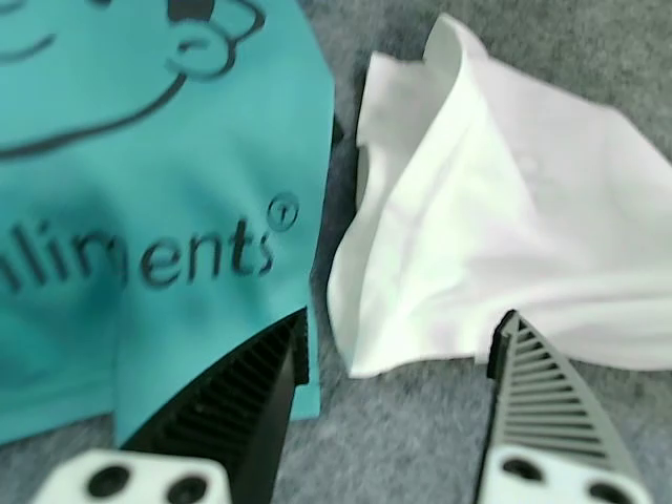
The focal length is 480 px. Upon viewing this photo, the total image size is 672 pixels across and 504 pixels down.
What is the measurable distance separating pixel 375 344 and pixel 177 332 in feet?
0.208

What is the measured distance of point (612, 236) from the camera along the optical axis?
18.0cm

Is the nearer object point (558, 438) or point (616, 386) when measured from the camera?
point (558, 438)

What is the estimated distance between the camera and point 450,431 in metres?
0.174

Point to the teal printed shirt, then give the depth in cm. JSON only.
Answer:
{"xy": [159, 189], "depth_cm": 12.9}

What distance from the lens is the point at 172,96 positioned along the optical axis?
13.4 cm

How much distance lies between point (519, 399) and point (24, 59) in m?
0.137

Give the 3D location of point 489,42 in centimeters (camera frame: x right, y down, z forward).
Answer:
(6.8, -8.6, 20.0)

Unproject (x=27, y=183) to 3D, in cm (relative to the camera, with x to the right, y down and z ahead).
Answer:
(-7.4, -1.6, 11.8)

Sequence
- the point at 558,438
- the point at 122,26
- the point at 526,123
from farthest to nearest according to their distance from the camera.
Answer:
1. the point at 526,123
2. the point at 122,26
3. the point at 558,438

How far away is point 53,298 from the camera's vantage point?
0.131 m

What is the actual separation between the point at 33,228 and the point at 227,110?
61 mm

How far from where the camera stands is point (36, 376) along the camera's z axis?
5.63 inches

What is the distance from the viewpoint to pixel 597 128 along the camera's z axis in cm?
19.1

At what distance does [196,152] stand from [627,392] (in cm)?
17.8

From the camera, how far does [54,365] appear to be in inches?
5.64

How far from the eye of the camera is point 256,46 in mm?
151

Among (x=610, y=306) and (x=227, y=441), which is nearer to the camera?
(x=227, y=441)
